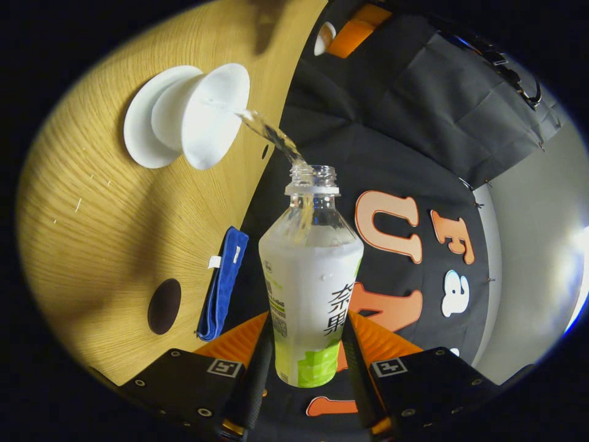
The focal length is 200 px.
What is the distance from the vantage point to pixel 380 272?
532mm

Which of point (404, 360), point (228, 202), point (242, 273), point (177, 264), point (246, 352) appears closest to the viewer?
point (404, 360)

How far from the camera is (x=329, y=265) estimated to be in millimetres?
79

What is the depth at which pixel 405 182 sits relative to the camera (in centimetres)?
74.1

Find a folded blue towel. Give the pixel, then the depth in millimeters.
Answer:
(221, 282), 375 millimeters

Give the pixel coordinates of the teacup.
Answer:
(199, 116)

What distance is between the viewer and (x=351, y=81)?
2.007 feet

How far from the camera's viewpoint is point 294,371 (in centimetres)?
10.4

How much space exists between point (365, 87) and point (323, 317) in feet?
3.015

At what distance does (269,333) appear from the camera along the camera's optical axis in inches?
4.12

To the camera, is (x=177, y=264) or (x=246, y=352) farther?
(x=177, y=264)

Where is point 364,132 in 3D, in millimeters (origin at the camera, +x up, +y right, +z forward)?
(445, 302, 751)

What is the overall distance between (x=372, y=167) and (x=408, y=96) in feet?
1.519

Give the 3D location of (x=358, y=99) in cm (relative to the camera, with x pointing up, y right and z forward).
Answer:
(58.5, 26.0, 65.3)

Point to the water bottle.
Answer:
(311,288)

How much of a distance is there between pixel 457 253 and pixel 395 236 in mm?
414

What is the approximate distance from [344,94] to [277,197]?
57.2cm

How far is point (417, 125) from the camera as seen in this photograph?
0.699m

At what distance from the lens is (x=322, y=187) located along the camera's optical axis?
8.8cm

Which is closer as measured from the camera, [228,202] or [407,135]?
[228,202]
